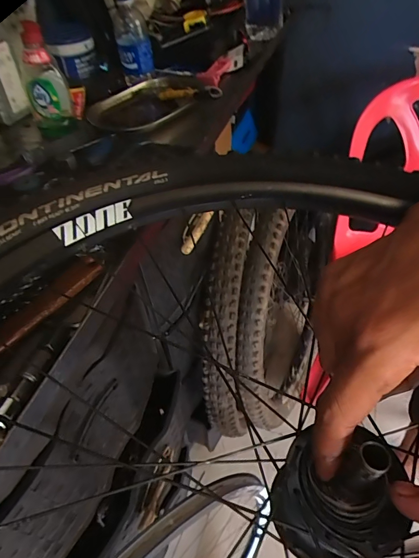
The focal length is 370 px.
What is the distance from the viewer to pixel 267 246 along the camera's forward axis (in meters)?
0.720

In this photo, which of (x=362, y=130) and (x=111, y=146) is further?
(x=362, y=130)

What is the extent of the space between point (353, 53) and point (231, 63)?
2.041ft

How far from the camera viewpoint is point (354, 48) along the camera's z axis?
1186 millimetres

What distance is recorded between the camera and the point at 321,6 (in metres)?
1.021

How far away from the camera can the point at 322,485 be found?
20.9 centimetres

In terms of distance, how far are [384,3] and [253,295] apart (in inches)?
41.21

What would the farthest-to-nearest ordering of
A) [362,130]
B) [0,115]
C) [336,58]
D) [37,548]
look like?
1. [336,58]
2. [362,130]
3. [0,115]
4. [37,548]

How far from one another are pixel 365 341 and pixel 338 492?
0.094 m

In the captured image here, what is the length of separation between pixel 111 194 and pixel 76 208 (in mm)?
39

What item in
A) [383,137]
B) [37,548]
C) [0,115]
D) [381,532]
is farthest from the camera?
[383,137]

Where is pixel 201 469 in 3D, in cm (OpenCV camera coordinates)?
(-2.3, 54.0, 106.1)

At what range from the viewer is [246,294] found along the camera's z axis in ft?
2.382

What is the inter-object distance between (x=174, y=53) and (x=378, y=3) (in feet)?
2.458

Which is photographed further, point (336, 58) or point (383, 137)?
point (336, 58)

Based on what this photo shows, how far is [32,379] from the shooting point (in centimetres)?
31.4

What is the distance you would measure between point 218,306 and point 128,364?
25.2 cm

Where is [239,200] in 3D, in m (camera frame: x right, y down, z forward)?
(0.034, -0.089, 0.423)

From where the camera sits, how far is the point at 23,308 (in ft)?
1.225

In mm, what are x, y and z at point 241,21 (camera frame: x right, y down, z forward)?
(75, -613, 890)

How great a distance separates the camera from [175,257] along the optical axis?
2.001ft

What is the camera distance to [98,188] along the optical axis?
1.258 ft

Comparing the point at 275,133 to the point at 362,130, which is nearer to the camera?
the point at 362,130
